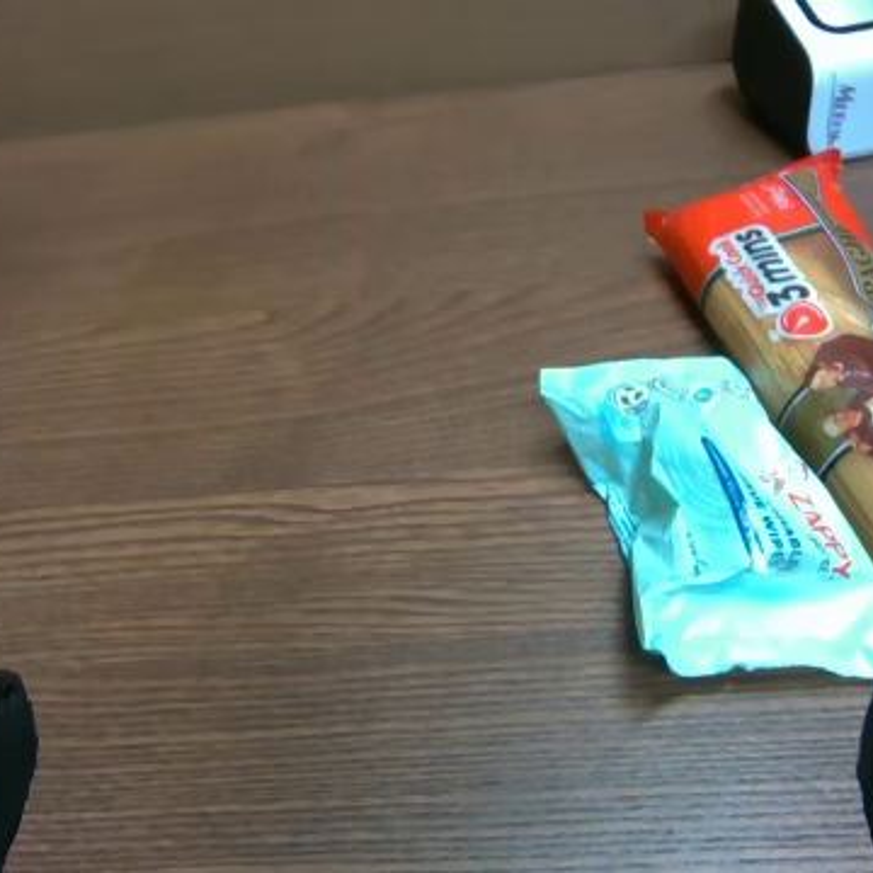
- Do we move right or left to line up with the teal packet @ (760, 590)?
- Right
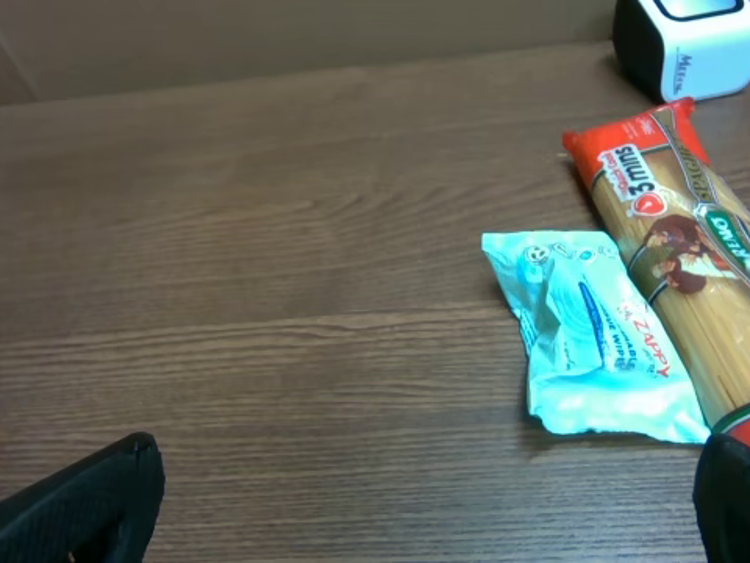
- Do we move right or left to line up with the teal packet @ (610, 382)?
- Right
